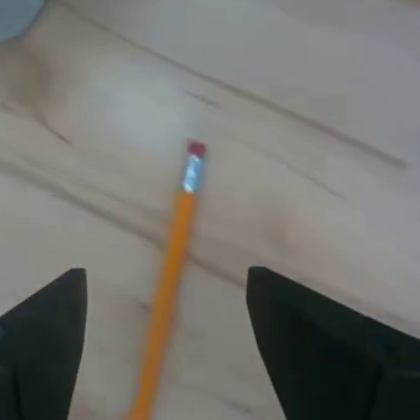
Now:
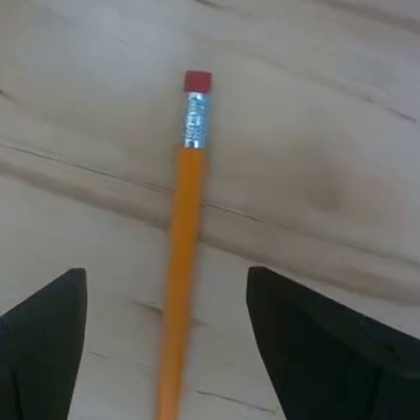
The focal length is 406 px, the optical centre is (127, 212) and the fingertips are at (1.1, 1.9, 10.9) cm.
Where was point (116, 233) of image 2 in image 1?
[125, 245]
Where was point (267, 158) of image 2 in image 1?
[238, 207]
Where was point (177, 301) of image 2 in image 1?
[163, 302]
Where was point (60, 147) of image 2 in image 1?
[96, 181]
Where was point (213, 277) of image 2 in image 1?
[193, 287]
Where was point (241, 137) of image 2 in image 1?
[223, 190]
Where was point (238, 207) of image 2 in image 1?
[216, 239]
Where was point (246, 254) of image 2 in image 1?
[218, 273]
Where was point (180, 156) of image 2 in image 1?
[179, 196]
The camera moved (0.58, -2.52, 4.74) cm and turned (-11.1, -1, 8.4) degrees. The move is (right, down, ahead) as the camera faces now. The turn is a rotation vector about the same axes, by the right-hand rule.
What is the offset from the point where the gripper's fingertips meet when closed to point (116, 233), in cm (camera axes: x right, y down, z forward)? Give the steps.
Same point in image 1: (125, 245)
Lens distortion: small
With the camera's turn undone = (125, 245) rotated by (11.1, 1, -8.4) degrees = (131, 166)
Parallax in y = 166 - 233 = -67 px
Pixels from centre = 166 - 212 = -46 px
Depth = (focal length * move down - pixels from centre * move ahead) / parallax = (406 * (-2.52) - (-46) * 4.74) / (-67) = (-1023.12 - (-218.04)) / (-67) = -805.08 / (-67) = 12.0 cm
Right of the camera = (x - centre x) * depth / focal length = (116 - 127) * 12.0 / 406 = -0.3 cm
Down from the camera = (y - centre y) * depth / focal length = (233 - 212) * 12.0 / 406 = 0.6 cm
Offset = (right, down, depth) - fingertips = (-0.3, 0.6, 12.0) - (1.1, 1.9, 10.9) = (-1.4, -1.3, 1.1) cm
Between the fingers? maybe
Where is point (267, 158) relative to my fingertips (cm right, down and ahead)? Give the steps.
Same point in image 1: (238, 207)
Lens distortion: small
With the camera's turn undone = (238, 207) rotated by (11.1, 1, -8.4) degrees = (241, 110)
Parallax in y = 110 - 158 = -48 px
Pixels from centre = 110 - 212 = -102 px
Depth = (focal length * move down - pixels from centre * move ahead) / parallax = (406 * (-2.52) - (-102) * 4.74) / (-48) = (-1023.12 - (-483.48)) / (-48) = -539.64 / (-48) = 11.2 cm
Right of the camera = (x - centre x) * depth / focal length = (267 - 127) * 11.2 / 406 = 3.9 cm
Down from the camera = (y - centre y) * depth / focal length = (158 - 212) * 11.2 / 406 = -1.5 cm
Offset = (right, down, depth) - fingertips = (3.9, -1.5, 11.2) - (1.1, 1.9, 10.9) = (2.8, -3.4, 0.3) cm
Between the fingers? no
